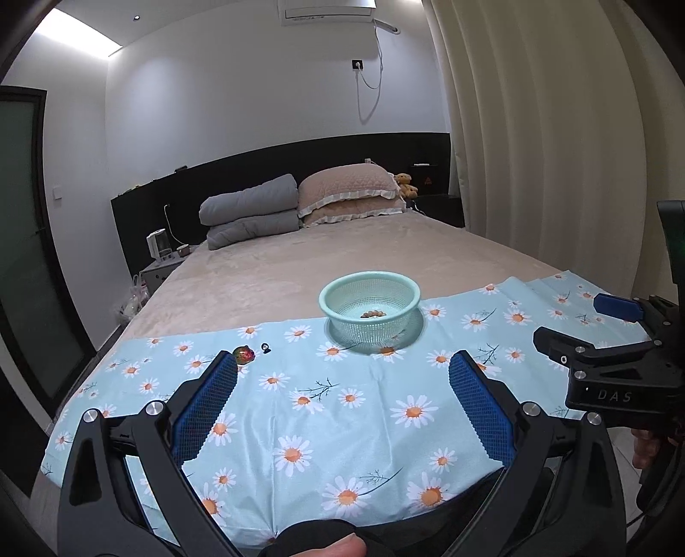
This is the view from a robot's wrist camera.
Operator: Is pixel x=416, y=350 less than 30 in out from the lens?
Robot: Yes.
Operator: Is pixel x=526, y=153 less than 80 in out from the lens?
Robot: Yes.
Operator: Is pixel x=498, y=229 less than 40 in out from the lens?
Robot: No.
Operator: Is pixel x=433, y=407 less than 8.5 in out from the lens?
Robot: No.
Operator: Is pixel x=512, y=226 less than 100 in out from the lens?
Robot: Yes.
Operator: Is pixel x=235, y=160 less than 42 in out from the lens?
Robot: No.
